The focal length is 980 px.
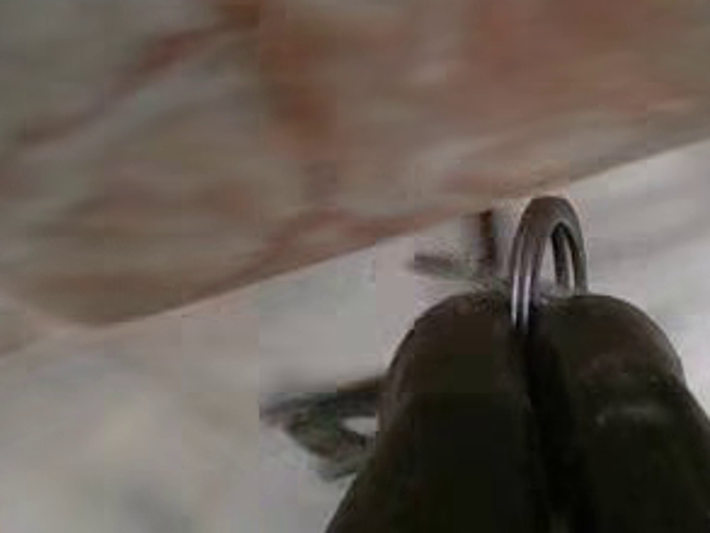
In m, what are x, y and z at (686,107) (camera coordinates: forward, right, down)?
(0.411, 0.145, -0.070)

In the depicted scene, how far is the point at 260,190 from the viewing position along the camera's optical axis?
395mm

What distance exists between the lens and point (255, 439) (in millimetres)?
739

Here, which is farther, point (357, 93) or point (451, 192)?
point (451, 192)

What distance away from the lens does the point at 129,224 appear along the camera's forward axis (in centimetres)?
39.9

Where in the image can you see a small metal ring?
(536, 241)

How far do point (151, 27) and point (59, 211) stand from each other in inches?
4.44

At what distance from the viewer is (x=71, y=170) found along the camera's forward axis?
350mm

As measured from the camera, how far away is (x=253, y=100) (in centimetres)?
33.3

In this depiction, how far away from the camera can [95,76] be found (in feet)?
0.994

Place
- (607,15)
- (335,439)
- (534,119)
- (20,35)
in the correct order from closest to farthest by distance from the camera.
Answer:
(20,35) → (607,15) → (534,119) → (335,439)

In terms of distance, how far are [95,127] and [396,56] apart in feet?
0.329

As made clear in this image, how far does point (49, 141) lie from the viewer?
1.086ft

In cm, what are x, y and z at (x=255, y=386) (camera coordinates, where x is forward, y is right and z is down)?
(75.0, -7.3, 9.0)

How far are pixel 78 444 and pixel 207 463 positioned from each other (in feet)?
0.351

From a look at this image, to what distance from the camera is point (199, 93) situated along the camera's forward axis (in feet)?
1.057

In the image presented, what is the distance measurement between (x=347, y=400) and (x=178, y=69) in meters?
0.449

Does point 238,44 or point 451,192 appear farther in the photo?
point 451,192
